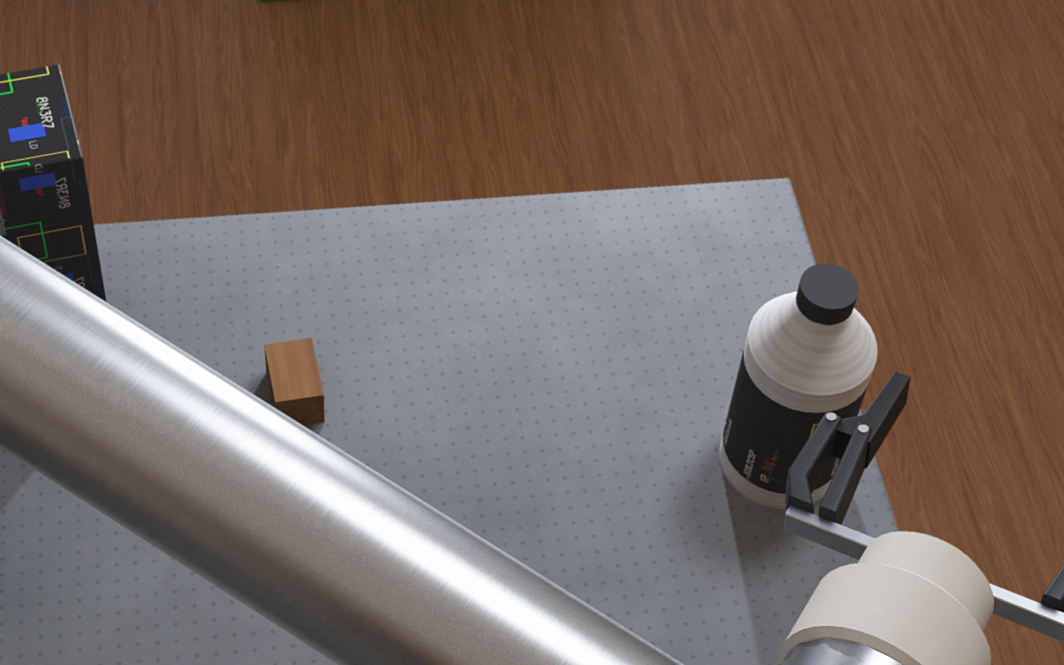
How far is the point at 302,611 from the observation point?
712 millimetres

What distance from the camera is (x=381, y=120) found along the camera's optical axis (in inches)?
99.55

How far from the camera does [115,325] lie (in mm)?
739

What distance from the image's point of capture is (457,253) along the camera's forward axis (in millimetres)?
1197

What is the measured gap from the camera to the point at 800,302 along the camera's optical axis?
3.274 ft

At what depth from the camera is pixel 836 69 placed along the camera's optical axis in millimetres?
2643

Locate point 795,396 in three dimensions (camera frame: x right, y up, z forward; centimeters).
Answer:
(13.7, -3.3, 101.7)

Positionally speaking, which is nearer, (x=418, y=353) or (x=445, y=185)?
(x=418, y=353)

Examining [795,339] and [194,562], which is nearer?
[194,562]

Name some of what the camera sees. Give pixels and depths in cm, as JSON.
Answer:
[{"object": "bottle", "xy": [795, 381], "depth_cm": 101.2}]

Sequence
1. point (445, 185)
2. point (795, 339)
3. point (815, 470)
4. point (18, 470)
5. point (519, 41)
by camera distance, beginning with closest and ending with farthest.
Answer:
1. point (815, 470)
2. point (795, 339)
3. point (18, 470)
4. point (445, 185)
5. point (519, 41)

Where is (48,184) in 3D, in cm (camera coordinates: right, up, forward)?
(-24.4, 7.5, 99.0)

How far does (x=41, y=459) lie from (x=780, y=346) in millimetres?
422

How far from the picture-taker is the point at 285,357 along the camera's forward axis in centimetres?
110.6

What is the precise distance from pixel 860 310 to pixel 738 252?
120.5 cm

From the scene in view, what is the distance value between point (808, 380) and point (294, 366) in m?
0.291

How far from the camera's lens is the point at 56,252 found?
1031 mm

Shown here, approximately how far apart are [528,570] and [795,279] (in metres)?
0.514
